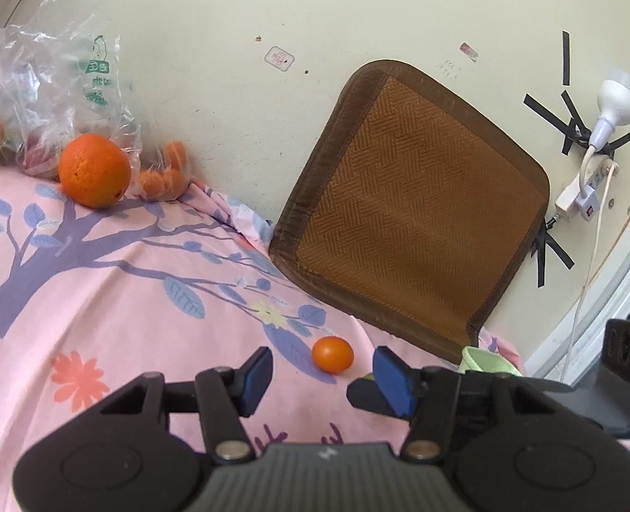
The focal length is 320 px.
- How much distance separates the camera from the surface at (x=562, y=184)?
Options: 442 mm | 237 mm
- 442 mm
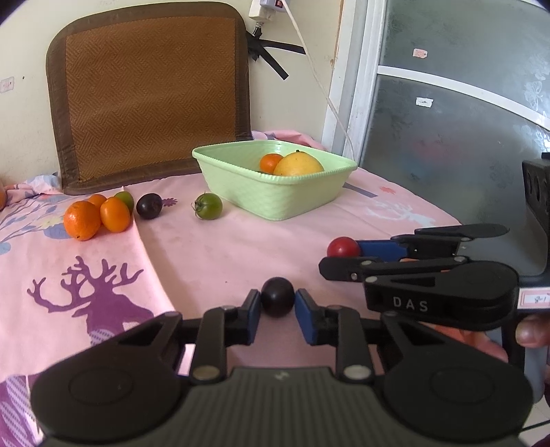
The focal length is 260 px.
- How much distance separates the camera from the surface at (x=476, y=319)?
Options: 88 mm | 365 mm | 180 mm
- 88 mm
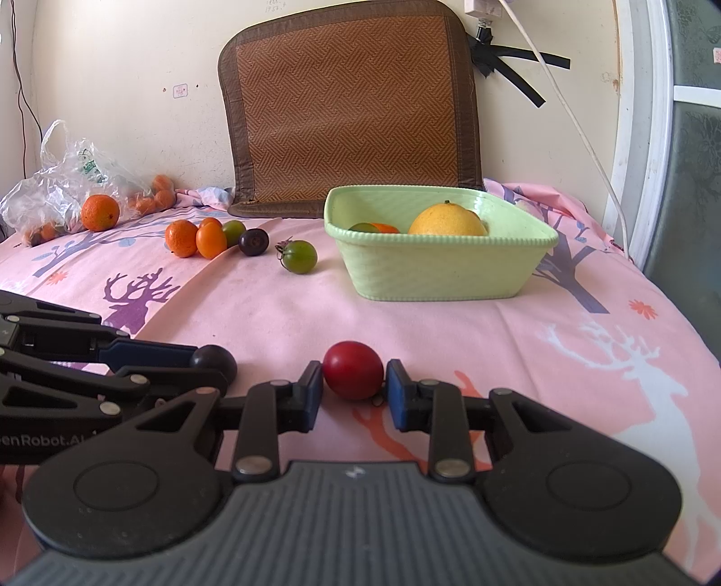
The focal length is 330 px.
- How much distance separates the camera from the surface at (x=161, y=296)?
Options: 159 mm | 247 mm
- 247 mm
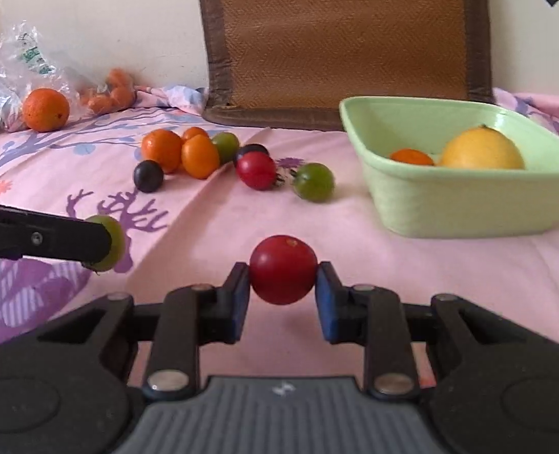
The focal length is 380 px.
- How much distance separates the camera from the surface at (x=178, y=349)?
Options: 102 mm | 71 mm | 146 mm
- 71 mm
